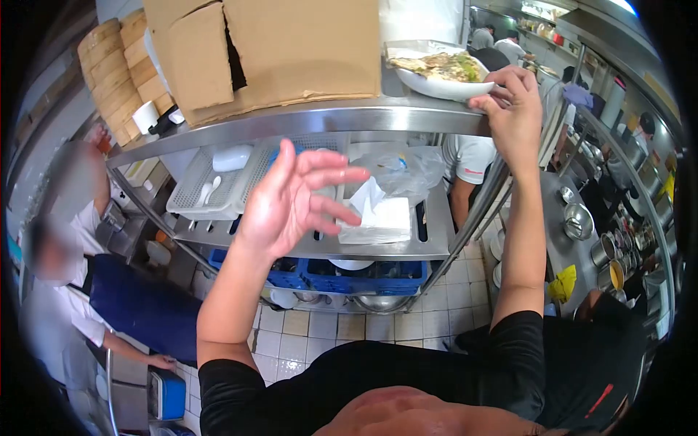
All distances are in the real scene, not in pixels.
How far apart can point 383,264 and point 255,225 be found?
850 mm

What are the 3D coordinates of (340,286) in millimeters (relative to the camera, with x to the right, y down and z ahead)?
(-41, 348, 929)

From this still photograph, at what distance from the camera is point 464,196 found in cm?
81.7

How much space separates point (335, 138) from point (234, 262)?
2.400ft

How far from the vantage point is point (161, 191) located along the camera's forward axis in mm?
1353

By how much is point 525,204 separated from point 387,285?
0.740 metres

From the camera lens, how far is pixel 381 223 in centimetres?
59.2

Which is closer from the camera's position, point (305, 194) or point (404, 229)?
point (305, 194)

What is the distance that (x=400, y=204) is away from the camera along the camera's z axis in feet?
2.038

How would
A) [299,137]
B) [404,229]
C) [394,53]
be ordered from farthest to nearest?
[299,137], [404,229], [394,53]

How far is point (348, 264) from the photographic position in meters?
0.858

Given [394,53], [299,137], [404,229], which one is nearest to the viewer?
[394,53]

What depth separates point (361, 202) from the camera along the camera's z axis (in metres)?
0.559

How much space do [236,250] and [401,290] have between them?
866 mm

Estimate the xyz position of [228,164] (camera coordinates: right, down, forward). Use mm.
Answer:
(-530, -181, 865)

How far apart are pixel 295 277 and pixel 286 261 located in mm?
111

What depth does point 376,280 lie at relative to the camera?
0.874 meters

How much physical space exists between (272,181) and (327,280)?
77.8cm

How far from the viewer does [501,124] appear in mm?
215

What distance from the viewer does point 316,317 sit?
147.6 cm

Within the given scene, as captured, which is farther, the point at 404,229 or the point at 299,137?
the point at 299,137

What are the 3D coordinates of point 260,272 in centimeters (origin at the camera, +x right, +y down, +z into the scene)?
(-10.7, 7.9, 24.5)
